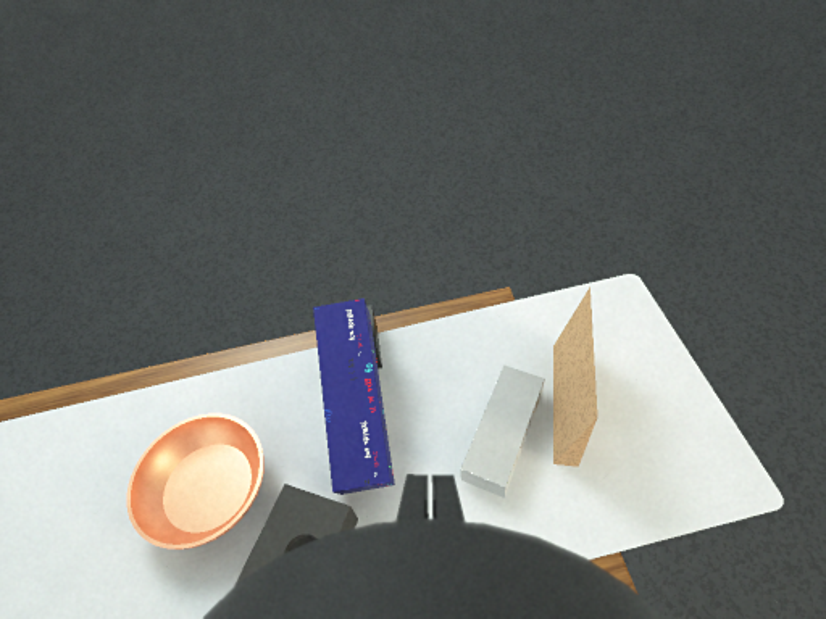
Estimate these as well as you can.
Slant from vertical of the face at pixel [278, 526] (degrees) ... 90
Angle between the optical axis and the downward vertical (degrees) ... 38
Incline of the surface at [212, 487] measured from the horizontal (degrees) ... 0
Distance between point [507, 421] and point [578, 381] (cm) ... 7
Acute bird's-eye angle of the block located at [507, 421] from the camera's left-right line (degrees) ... 65
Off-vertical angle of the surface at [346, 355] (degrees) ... 74
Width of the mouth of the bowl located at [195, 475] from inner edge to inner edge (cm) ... 11
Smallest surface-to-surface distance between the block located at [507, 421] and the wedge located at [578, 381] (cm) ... 1
